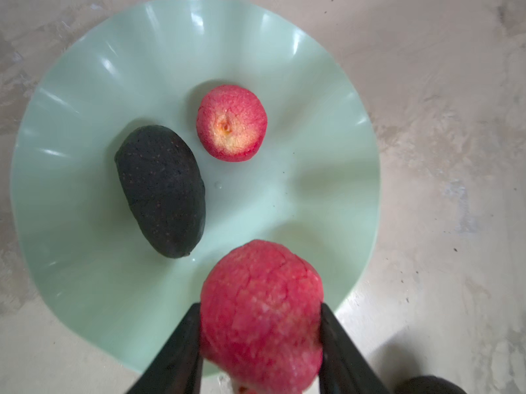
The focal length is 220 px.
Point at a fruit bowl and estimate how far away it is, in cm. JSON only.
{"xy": [91, 102], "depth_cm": 14.8}
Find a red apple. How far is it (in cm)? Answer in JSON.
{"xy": [260, 328], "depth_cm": 7.5}
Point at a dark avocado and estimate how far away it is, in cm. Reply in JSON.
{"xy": [161, 191], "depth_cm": 15.0}
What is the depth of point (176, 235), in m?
0.15
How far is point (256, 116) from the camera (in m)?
0.17
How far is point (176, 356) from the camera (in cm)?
6.8
